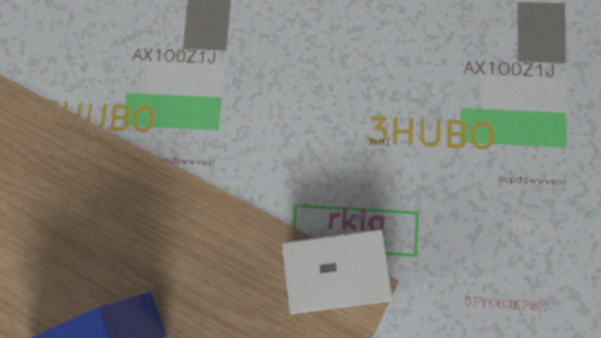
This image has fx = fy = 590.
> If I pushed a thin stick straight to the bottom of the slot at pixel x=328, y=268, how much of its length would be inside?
0.006 m
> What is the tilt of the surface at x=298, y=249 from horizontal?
0 degrees
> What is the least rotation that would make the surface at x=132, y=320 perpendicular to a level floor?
0 degrees
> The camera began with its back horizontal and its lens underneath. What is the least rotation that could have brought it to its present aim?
8 degrees
